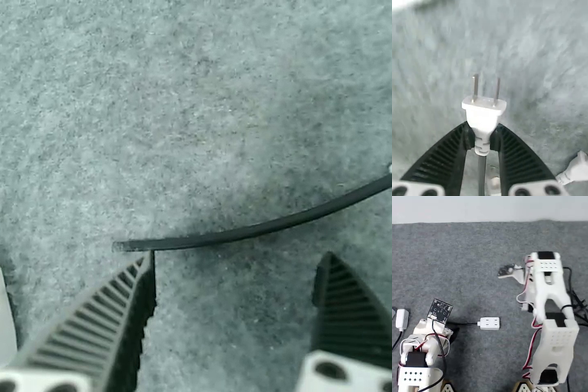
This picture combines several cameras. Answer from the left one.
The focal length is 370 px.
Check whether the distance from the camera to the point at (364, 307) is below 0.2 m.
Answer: yep
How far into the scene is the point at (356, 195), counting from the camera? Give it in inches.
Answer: 5.7 in
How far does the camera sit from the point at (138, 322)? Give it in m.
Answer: 0.101 m
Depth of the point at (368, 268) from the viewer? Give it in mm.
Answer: 143 mm
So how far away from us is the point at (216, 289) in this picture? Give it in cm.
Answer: 15.0 cm
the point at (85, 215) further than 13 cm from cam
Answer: yep
